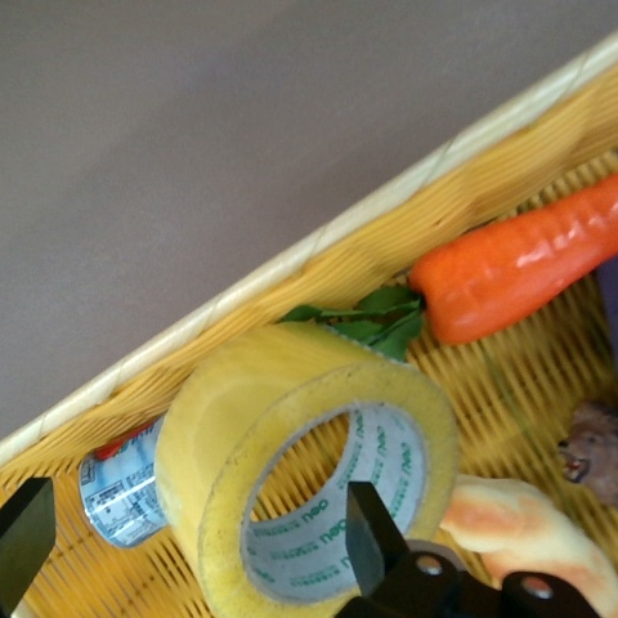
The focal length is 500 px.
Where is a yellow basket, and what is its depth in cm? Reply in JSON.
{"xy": [515, 383], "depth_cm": 22.8}
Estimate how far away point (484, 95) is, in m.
0.214
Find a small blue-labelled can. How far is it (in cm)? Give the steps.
Position in the image: (119, 492)
Edge pixels: (120, 445), (125, 547)
Size in pixels = sqrt((125 - 120)**2 + (547 - 445)**2) = 102 px
Physical size ~ 4.4 cm
Distance from the camera = focal length * physical size / size in pixels = 500 * 4.4 / 102 = 21.6 cm
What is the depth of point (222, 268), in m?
0.244
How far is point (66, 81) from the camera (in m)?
0.239
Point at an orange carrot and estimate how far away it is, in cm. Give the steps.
Position in the image: (487, 280)
Edge pixels: (524, 214), (557, 293)
Size in pixels = sqrt((557 - 524)**2 + (293 - 214)**2) = 86 px
Physical size ~ 3.3 cm
Distance from the camera = focal length * physical size / size in pixels = 500 * 3.3 / 86 = 19.2 cm
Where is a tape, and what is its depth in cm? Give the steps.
Position in the image: (281, 379)
Edge pixels: (184, 553), (416, 370)
Size in pixels = sqrt((416 - 184)**2 + (553 - 370)**2) = 295 px
Physical size ~ 10.0 cm
Distance from the camera = focal length * physical size / size in pixels = 500 * 10.0 / 295 = 16.9 cm
